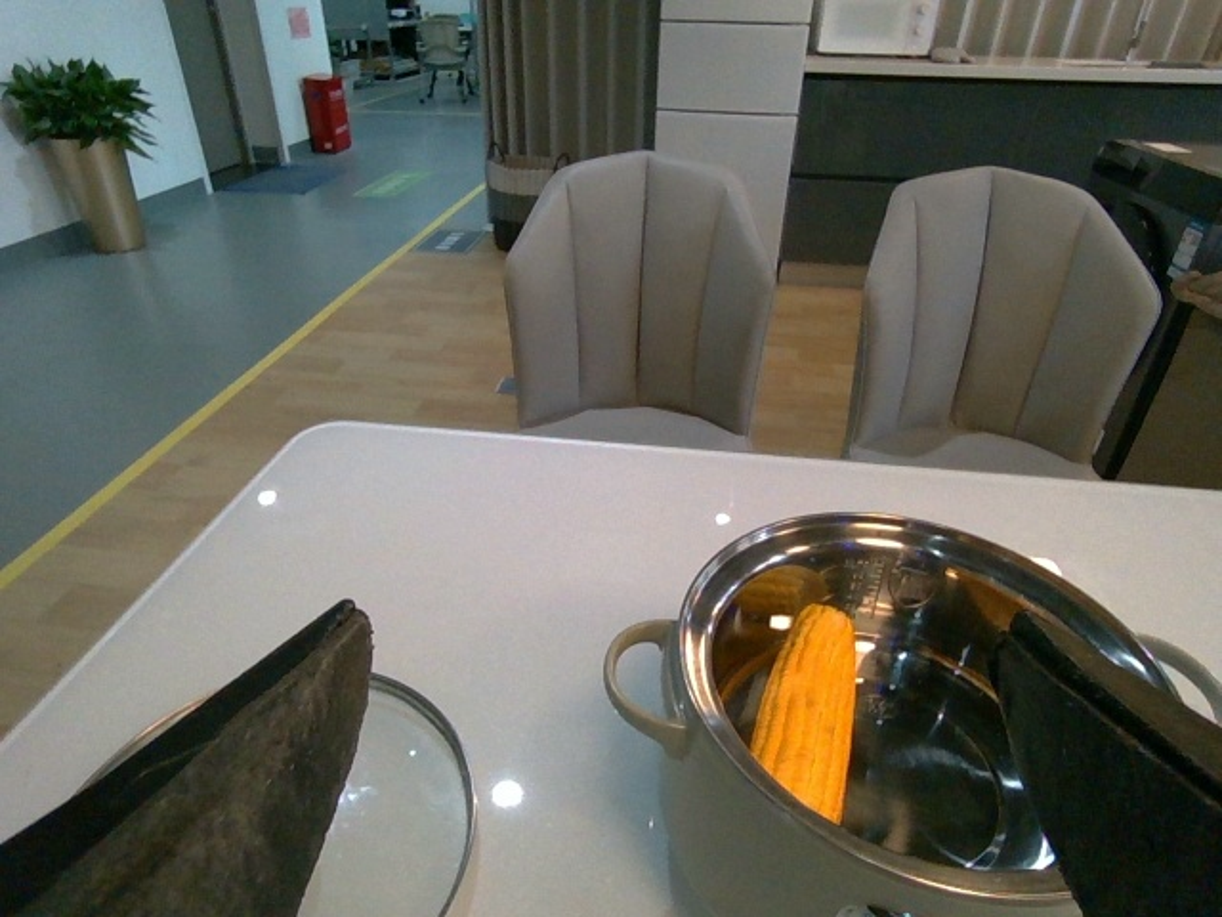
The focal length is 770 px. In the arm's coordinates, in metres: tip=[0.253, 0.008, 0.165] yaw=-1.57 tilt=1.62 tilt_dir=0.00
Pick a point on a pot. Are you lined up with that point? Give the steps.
Pot: at (757, 851)
Spot straight below the gripper: below the picture
Gap right in the picture: about 0.062 m
Gap up in the picture: about 0.140 m
Picture right, in the arm's axes = (cos(yaw), sin(yaw)) = (cos(-1.57), sin(-1.57)) = (0.001, -1.000)
Picture up, in the arm's axes = (-sin(yaw), cos(yaw)) = (1.000, 0.001)
Move = gap right * picture right + gap up * picture up = 0.062 * (0.001, -1.000) + 0.140 * (1.000, 0.001) = (0.140, -0.062) m
New position = tip + move = (0.253, 0.008) + (0.140, -0.062) = (0.393, -0.054) m
Distance to move = sqrt(0.140^2 + (-0.062)^2) = 0.153 m
Lined up (within 0.02 m)? 0.153 >= 0.02, so no
